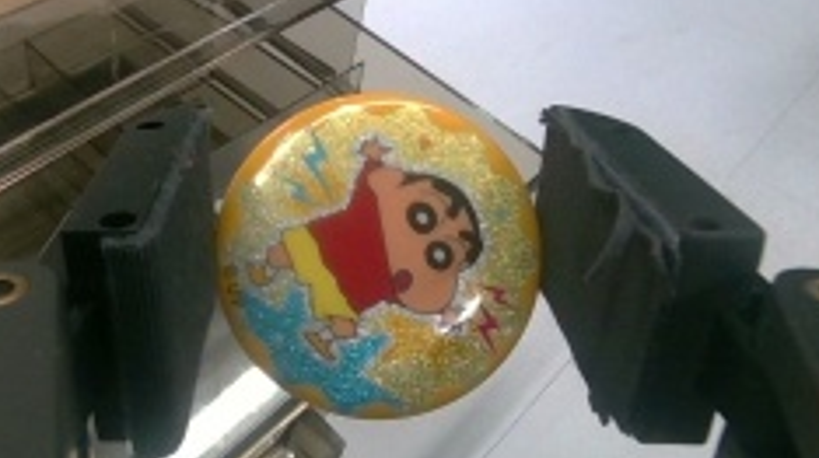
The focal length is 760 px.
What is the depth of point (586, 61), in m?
0.387
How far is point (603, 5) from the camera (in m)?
0.423
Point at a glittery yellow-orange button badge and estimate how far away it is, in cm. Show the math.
Pixel: (379, 246)
Opposite edges: (378, 96), (378, 417)
Size in pixels = 417 - 96 = 321 px
Actual size ~ 4.0 cm
Depth = focal length * actual size / size in pixels = 760 * 4.0 / 321 = 9.5 cm
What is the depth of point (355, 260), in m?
0.092
